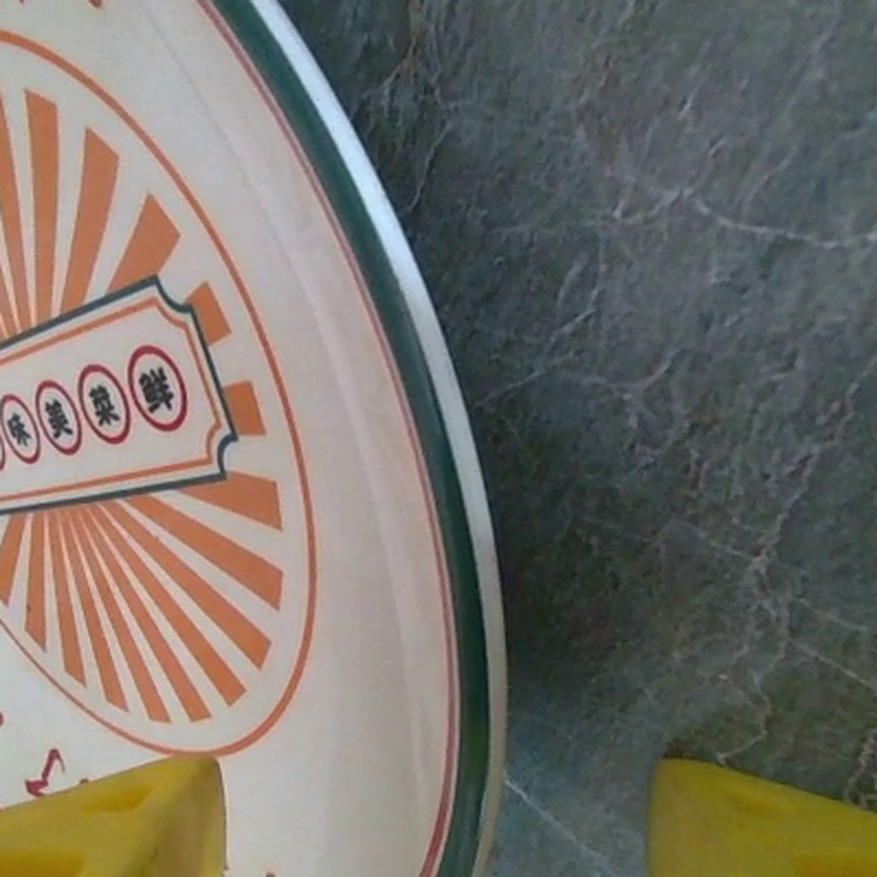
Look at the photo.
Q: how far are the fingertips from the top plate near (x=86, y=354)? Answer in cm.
7.5
